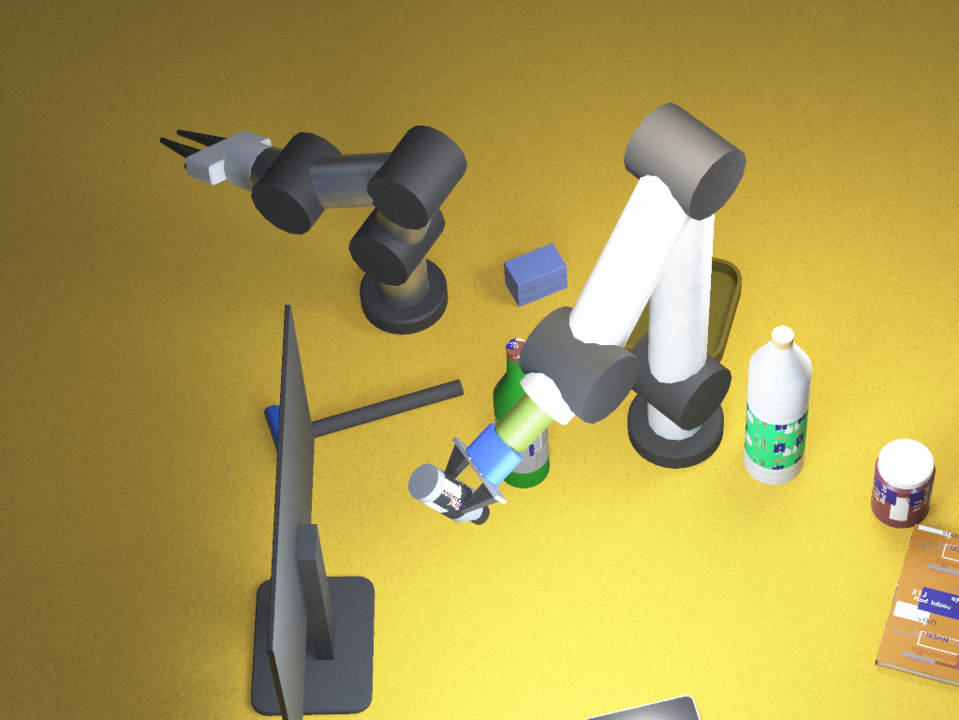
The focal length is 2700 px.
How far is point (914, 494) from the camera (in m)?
3.813
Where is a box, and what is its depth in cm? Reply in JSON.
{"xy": [536, 275], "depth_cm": 412.0}
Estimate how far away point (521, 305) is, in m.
4.154
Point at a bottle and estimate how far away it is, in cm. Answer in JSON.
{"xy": [444, 494], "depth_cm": 355.3}
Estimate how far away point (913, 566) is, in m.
3.837
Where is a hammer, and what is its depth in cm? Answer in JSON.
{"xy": [371, 410], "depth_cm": 402.7}
